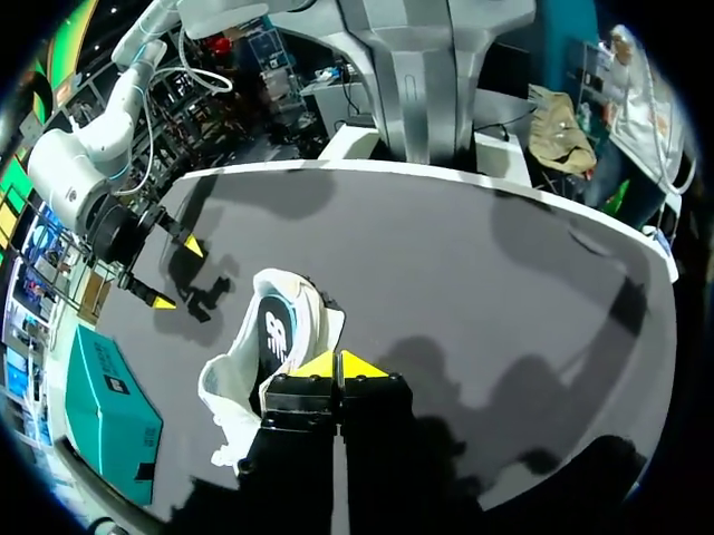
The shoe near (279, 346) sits 9.2 inches from the camera.
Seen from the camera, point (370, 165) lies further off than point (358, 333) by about 6.4 inches.
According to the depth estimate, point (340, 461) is 8.3 inches from the camera.
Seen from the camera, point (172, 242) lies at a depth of 19.9 inches.
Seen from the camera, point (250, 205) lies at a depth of 18.8 inches.
